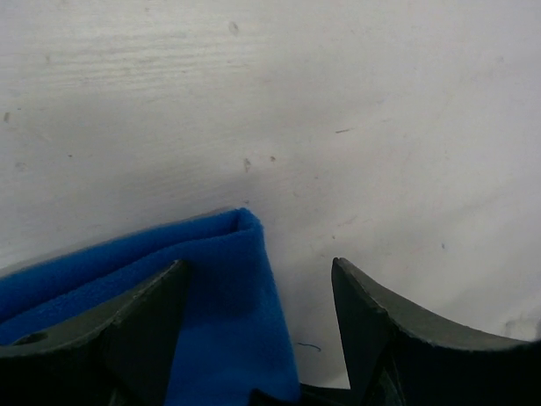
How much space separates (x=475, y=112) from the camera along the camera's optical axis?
0.249 metres

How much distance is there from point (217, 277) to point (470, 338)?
0.395 ft

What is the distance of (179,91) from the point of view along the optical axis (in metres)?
0.156

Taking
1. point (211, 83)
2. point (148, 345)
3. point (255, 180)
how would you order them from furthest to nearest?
point (255, 180), point (211, 83), point (148, 345)

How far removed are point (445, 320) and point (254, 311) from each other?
111 millimetres

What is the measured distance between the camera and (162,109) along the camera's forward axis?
0.509 ft

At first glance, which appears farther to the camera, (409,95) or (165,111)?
(409,95)

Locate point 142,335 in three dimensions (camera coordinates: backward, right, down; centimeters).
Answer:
(-9.6, -3.6, 3.7)

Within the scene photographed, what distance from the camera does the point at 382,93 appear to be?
0.678 ft

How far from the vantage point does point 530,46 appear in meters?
0.258

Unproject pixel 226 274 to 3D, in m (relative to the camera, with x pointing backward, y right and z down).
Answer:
(-0.166, -0.021, 0.035)

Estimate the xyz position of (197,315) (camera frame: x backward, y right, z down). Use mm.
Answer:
(-170, -37, 56)

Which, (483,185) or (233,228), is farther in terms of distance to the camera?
(483,185)

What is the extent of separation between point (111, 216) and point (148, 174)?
0.025 m

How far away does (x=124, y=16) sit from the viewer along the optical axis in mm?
140

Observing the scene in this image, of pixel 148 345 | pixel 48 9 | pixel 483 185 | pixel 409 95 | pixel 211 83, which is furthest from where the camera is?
pixel 483 185

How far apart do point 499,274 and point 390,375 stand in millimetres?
313

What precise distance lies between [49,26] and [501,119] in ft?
0.977

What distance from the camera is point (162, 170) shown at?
0.530 ft

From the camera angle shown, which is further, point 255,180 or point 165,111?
point 255,180

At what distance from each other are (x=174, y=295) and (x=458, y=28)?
0.783 ft

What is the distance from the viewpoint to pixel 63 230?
149 mm

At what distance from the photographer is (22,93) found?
0.132 m
